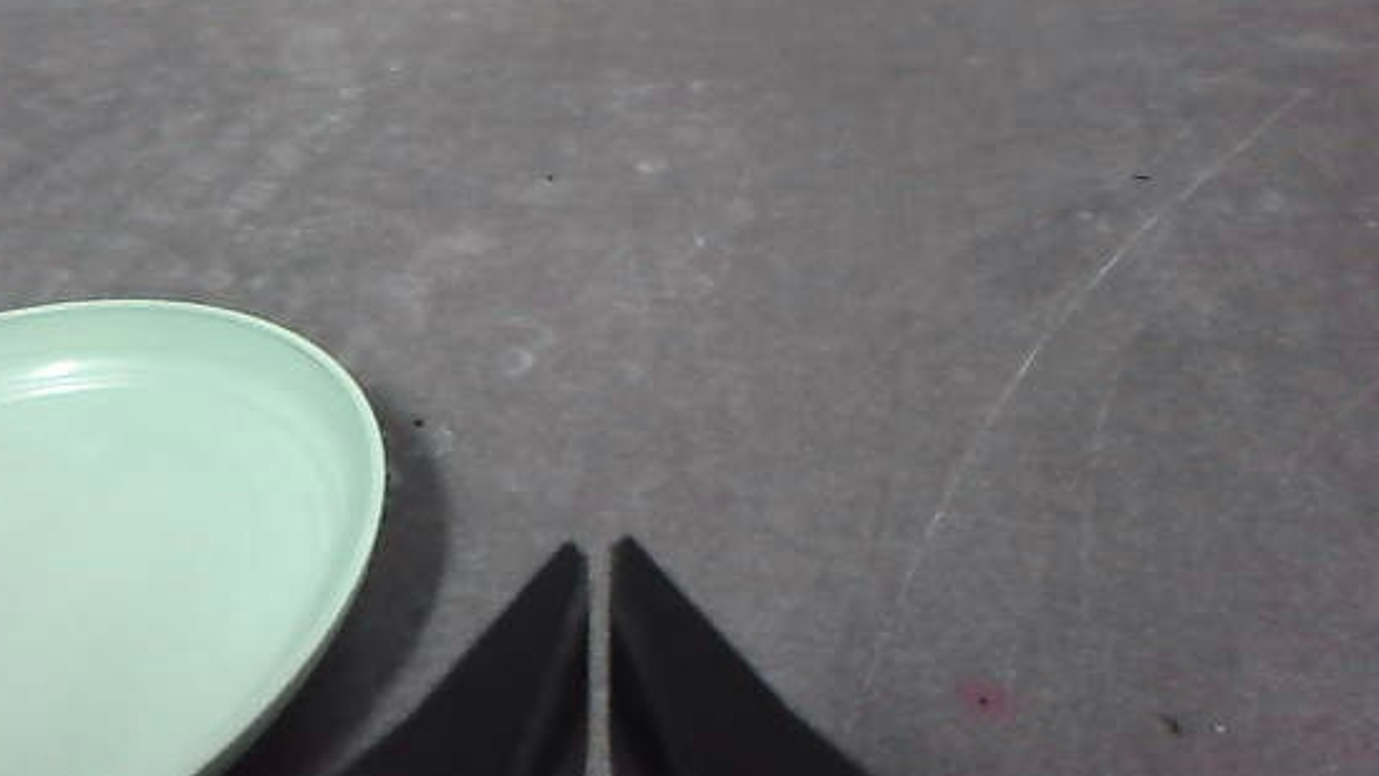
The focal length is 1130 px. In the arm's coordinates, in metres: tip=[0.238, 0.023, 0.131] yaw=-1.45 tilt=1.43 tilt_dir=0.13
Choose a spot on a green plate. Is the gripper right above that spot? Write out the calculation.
Green plate: pixel (76, 530)
Going straight down, the gripper lands: below the picture
Error right in the picture ~ -0.149 m
Error up in the picture ~ 0.143 m
Picture right, in the arm's axes = (cos(yaw), sin(yaw)) = (cos(-1.45), sin(-1.45)) = (0.121, -0.993)
Picture up, in the arm's axes = (-sin(yaw), cos(yaw)) = (0.993, 0.121)
Move = error right * picture right + error up * picture up = -0.149 * (0.121, -0.993) + 0.143 * (0.993, 0.121) = (0.124, 0.165) m
Goal = tip + move = (0.238, 0.023) + (0.124, 0.165) = (0.362, 0.188) m
Length of the move = sqrt(0.124**2 + 0.165**2) = 0.206 m
Lined up (within 0.02 m)? 0.206 >= 0.02, so no
